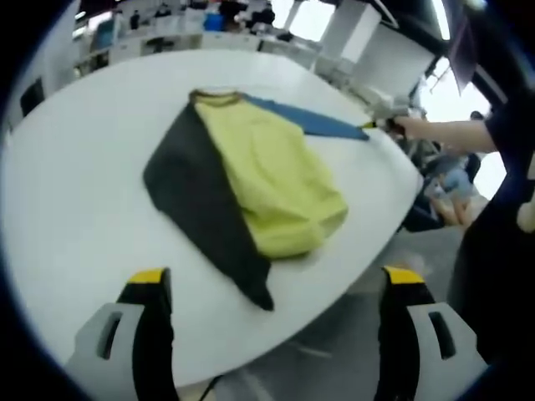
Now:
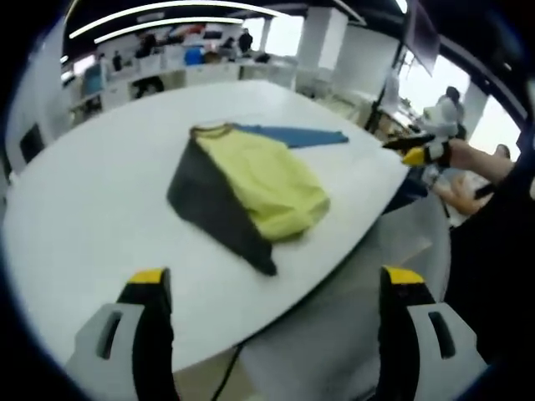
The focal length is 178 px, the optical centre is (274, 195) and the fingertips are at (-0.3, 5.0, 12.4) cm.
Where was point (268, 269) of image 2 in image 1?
[260, 299]
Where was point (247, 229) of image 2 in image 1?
[240, 236]
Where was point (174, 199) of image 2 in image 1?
[152, 179]
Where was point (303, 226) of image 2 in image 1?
[313, 245]
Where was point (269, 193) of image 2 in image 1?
[274, 191]
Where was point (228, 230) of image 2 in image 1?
[214, 236]
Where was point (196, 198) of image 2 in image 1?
[180, 182]
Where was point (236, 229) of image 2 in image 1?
[226, 234]
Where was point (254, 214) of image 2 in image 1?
[251, 216]
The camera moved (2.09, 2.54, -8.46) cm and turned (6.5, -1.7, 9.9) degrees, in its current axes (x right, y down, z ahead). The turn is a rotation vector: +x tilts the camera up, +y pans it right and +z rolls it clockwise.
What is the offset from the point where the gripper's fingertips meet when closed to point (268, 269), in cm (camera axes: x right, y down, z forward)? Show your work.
In image 1: (260, 299)
Lens distortion: too large to triangulate
Depth by eye ≈ 23.7 cm
Right of the camera ≈ -0.9 cm
Down from the camera ≈ 10.5 cm
From the fingertips = (right, down, depth) - fingertips = (-0.9, 10.5, 23.7) - (-0.3, 5.0, 12.4) = (-0.6, 5.5, 11.3) cm
Between the fingers? no
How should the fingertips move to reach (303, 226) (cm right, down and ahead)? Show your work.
In image 1: (313, 245)
Lens distortion: small
With the camera's turn undone = (313, 245) rotated by (-6.5, 1.7, -9.9) degrees = (330, 260)
Shift in y = 260 - 226 = 34 px
Pixels from centre = 260 - 195 = 65 px
Depth = (focal length · move down - pixels from centre · move ahead) / shift = (178 · 2.54 - 65 · (-8.46)) / 34 = (452.12 - (-549.9)) / 34 = 1002.02 / 34 = 29.5 cm
Right of the camera ≈ 5.0 cm
Down from the camera ≈ 5.2 cm
From the fingertips = (right, down, depth) - fingertips = (5.0, 5.2, 29.5) - (-0.3, 5.0, 12.4) = (5.3, 0.2, 17.1) cm
Between the fingers? no
